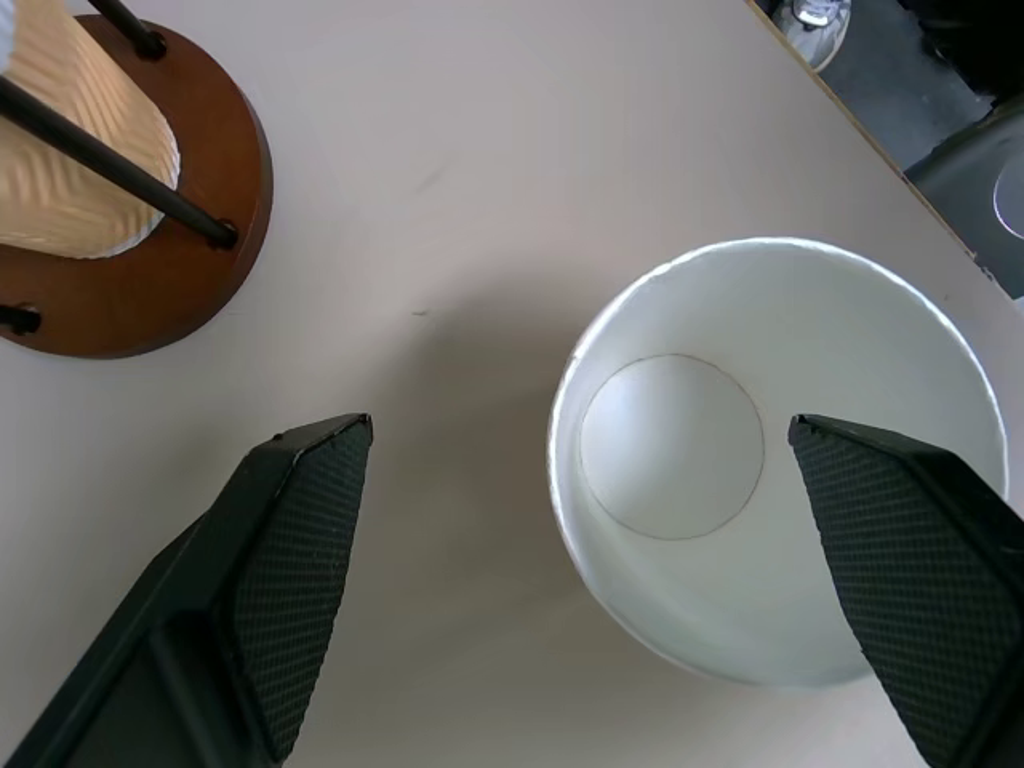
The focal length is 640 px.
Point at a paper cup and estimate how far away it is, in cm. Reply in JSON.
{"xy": [680, 496], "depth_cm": 18.7}
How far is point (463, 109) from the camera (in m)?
0.20
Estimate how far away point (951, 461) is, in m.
0.07
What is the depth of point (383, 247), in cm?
19.6
